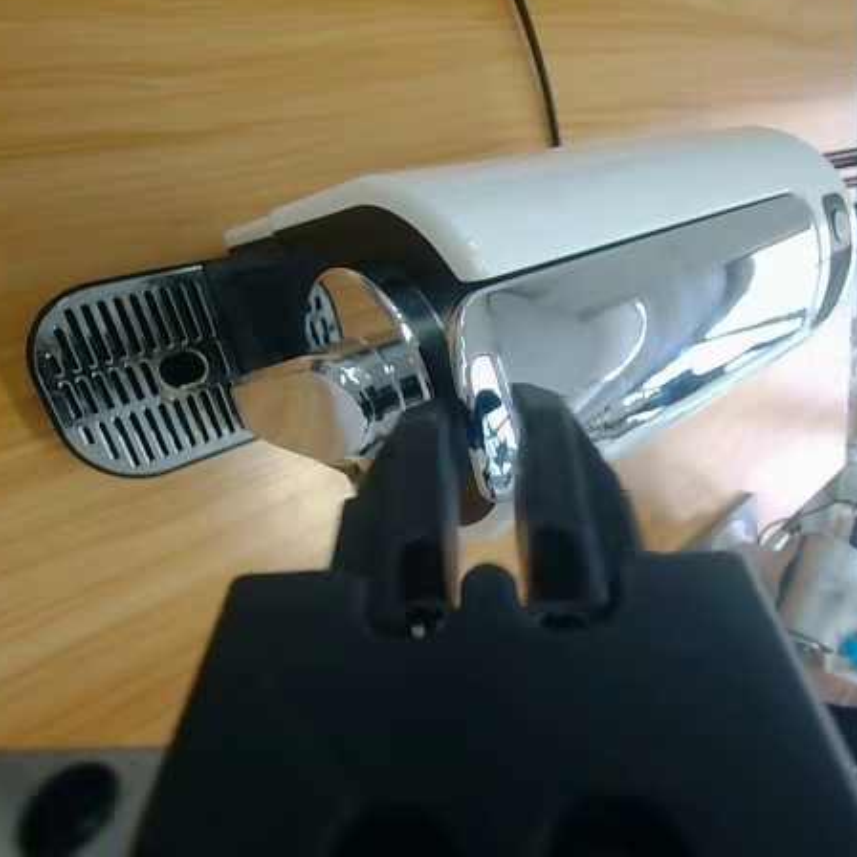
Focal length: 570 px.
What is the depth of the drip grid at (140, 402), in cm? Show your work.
Physical span: about 8.3 cm
Edges: (105, 281), (161, 472)
Apparent span = sqrt((161 - 105)^2 + (472 - 281)^2) = 199 px
Distance from the camera = focal length * physical span / apparent span = 570 * 8.3 / 199 = 23.8 cm
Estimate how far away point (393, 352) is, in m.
0.138
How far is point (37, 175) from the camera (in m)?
0.227
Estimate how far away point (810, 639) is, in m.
0.547
